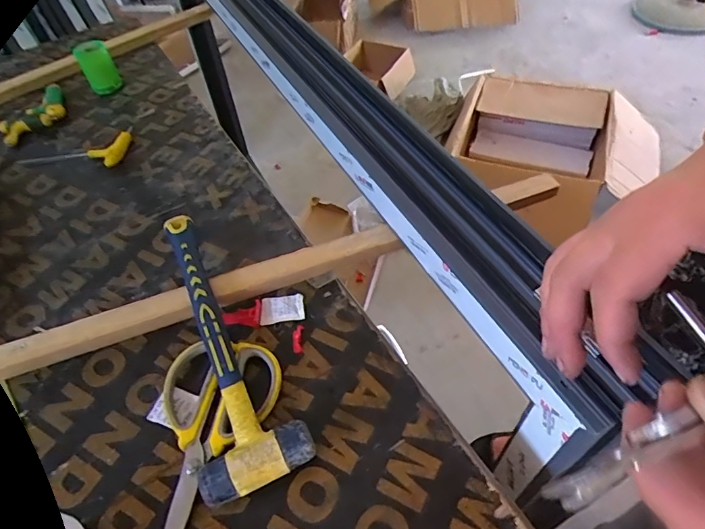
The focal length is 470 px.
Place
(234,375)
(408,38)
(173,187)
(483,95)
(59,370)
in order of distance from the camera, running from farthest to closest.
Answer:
1. (408,38)
2. (483,95)
3. (173,187)
4. (59,370)
5. (234,375)

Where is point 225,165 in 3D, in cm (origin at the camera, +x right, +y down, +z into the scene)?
(-15.2, -11.9, 56.2)

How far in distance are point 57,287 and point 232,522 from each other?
0.970 ft

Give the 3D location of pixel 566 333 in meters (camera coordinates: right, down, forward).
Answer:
(0.112, 0.036, 0.245)

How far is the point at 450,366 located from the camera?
1248mm

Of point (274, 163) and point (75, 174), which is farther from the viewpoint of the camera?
point (274, 163)

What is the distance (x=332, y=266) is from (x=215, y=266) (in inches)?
4.75

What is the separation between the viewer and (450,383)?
121.5cm

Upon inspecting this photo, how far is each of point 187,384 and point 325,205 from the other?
133.2 centimetres

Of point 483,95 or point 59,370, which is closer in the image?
point 59,370

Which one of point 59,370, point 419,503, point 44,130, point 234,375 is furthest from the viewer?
point 44,130

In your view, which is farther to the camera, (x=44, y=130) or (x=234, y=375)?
(x=44, y=130)

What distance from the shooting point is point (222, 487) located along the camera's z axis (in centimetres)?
30.6

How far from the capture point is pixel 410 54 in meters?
2.091

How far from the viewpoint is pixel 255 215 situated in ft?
1.639

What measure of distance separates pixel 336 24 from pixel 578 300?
2316 mm

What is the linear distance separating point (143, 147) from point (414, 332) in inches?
36.82

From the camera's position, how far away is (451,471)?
1.060 ft

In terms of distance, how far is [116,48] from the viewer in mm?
756

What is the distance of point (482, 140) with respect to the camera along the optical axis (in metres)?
1.830

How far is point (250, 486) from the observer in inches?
12.29

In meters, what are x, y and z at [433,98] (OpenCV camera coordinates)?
(0.337, -0.696, 1.958)

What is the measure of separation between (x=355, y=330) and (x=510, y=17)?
2474 mm
